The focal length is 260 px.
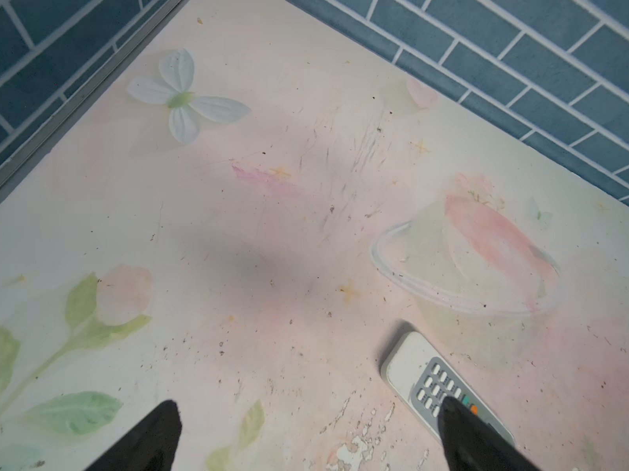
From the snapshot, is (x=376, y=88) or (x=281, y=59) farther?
(x=376, y=88)

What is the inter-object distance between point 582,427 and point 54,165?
0.583 meters

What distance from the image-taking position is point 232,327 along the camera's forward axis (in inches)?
8.63

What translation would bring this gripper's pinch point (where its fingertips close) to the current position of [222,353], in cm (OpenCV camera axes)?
(-7.3, 3.3, 12.0)

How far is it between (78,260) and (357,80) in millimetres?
374

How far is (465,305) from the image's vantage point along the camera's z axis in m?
0.297

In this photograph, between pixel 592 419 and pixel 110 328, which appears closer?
pixel 110 328

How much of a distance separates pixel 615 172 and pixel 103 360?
0.739 metres

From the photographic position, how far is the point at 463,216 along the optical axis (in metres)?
0.346

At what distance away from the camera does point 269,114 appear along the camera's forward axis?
12.45 inches

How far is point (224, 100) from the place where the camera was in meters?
0.305

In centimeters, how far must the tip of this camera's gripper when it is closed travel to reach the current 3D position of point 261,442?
14.5

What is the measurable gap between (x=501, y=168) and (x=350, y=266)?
29.5 cm

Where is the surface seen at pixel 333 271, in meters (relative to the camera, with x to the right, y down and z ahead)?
(0.018, 0.036, 0.265)

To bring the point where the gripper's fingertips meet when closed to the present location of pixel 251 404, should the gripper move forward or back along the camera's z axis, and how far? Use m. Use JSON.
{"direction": "forward", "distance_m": 0.112}

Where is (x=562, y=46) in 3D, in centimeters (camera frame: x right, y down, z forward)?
(31.6, -22.4, 37.1)

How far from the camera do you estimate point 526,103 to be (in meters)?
0.434

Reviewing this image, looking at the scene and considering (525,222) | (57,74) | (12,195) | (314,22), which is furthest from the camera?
(314,22)

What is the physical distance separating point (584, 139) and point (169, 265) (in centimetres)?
61.6

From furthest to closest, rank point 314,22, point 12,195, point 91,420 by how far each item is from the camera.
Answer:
point 314,22, point 12,195, point 91,420

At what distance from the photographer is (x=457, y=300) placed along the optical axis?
0.970 ft

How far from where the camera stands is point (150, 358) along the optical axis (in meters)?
0.194

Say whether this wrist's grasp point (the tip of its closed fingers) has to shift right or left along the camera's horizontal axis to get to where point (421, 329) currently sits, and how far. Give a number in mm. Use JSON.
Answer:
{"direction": "right", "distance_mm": 113}

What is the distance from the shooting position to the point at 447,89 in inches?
17.94

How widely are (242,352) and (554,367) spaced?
1.157ft

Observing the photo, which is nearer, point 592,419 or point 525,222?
point 592,419

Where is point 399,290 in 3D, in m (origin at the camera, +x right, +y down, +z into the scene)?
(0.089, 0.056, 0.278)
